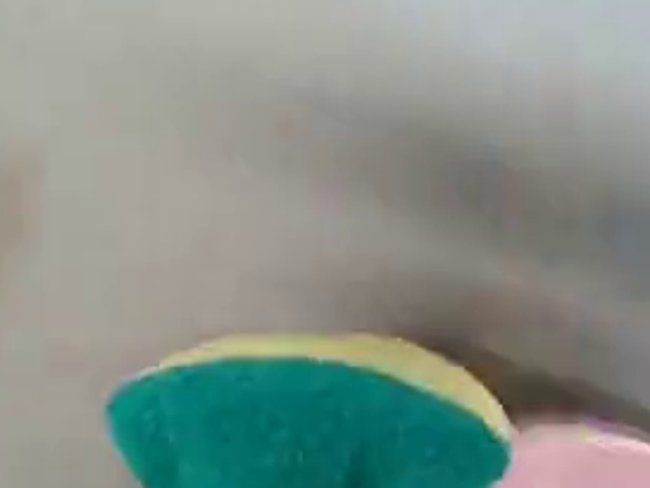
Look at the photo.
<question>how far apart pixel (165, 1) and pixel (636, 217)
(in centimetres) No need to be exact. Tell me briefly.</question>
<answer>Close to 17 cm.</answer>
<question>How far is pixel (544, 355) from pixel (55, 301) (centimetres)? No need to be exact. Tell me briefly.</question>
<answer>17 cm</answer>
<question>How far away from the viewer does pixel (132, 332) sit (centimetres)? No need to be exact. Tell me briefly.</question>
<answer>Approximately 33 cm.</answer>
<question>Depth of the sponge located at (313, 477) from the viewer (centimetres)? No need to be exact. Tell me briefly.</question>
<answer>13 cm from the camera.</answer>
